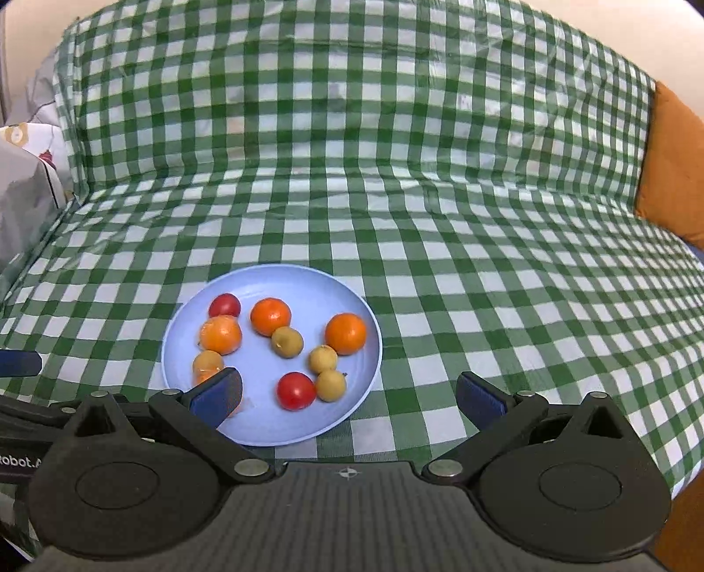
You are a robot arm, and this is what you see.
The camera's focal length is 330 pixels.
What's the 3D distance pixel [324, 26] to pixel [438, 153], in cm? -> 33
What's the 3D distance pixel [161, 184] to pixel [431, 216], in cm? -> 49
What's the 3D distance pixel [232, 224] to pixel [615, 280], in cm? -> 63
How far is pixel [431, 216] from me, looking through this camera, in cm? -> 49
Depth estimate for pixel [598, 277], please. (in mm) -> 437
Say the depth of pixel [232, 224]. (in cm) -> 44
